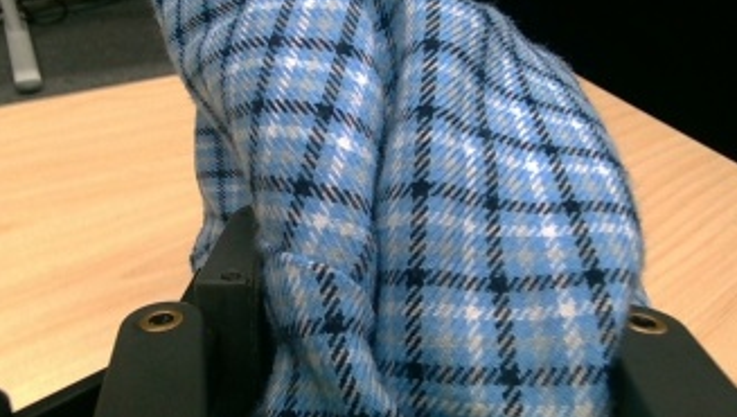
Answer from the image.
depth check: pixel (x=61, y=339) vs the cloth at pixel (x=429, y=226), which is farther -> Pixel (x=61, y=339)
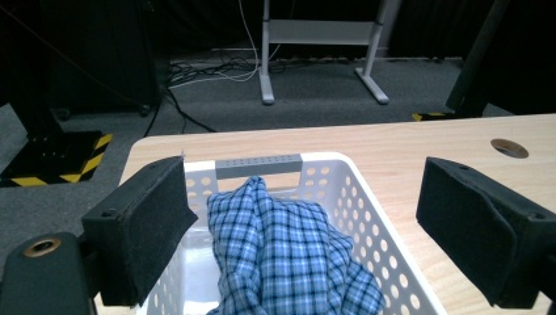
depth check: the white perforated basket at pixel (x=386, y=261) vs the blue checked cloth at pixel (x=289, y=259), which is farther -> The white perforated basket
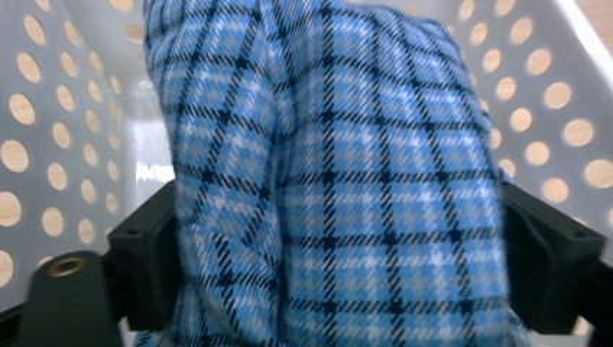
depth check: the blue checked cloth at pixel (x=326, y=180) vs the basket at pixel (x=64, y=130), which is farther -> The basket
